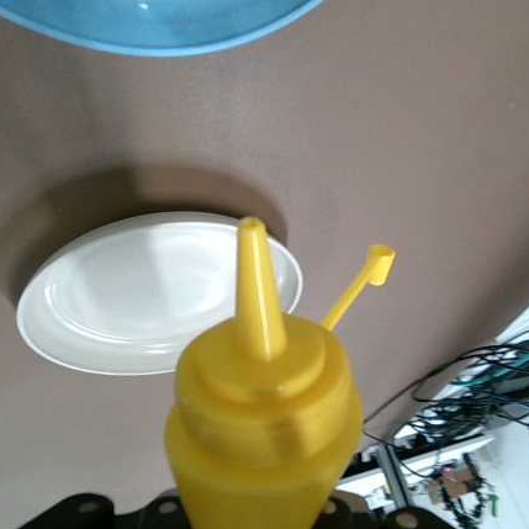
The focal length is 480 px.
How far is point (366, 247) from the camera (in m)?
0.415
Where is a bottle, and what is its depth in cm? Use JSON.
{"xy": [264, 419], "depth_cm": 8.8}
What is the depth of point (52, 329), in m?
0.347
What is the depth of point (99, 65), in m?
0.215
